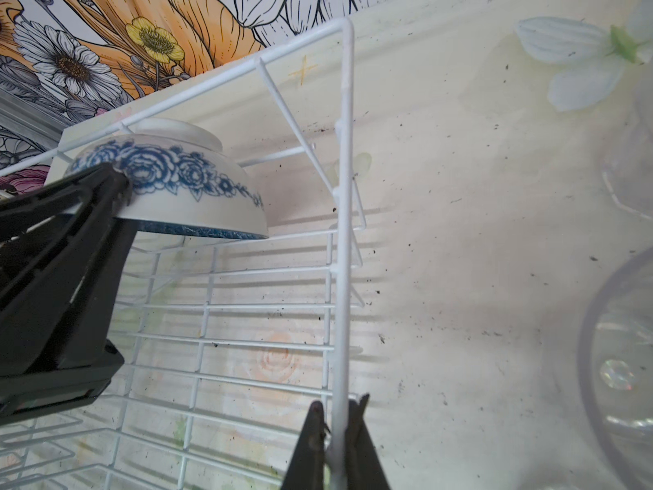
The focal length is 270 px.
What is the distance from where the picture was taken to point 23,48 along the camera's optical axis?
412 millimetres

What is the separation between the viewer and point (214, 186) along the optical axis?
0.138 m

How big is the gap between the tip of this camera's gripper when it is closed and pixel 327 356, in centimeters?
10.6

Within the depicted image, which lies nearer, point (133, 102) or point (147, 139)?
point (147, 139)

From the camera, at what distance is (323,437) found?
7.2 centimetres

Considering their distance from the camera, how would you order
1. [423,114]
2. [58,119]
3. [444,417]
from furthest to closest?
[58,119] > [423,114] > [444,417]

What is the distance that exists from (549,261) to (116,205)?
227 mm

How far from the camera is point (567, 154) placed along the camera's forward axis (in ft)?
0.564

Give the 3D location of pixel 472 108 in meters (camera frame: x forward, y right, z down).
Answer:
(0.208, 0.110, -0.095)

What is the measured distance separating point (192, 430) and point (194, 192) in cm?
20.3

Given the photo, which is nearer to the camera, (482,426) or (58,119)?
(482,426)

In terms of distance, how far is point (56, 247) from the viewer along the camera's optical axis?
0.353 ft

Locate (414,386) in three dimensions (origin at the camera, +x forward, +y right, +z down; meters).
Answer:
(0.169, 0.056, 0.085)

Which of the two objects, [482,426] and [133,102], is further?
[133,102]

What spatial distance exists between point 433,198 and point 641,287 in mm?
118

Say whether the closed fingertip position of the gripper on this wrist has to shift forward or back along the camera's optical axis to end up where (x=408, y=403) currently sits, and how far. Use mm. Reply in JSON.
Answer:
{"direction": "forward", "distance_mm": 76}

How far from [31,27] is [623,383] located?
67.2cm

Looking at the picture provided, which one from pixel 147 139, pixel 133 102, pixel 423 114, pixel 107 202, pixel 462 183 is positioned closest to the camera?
pixel 107 202

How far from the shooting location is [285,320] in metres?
0.222

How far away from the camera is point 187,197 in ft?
0.425

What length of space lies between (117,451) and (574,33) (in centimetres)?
49.3

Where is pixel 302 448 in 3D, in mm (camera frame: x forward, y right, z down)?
(68, -6, 49)

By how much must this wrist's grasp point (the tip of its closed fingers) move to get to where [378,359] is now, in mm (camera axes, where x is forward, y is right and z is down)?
(92, 35, 18)

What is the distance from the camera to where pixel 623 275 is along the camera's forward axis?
0.471 feet

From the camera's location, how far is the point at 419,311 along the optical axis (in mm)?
181

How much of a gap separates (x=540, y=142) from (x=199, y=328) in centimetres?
30.4

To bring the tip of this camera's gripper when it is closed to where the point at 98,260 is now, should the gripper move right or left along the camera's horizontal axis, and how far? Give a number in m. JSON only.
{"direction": "left", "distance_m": 0.100}
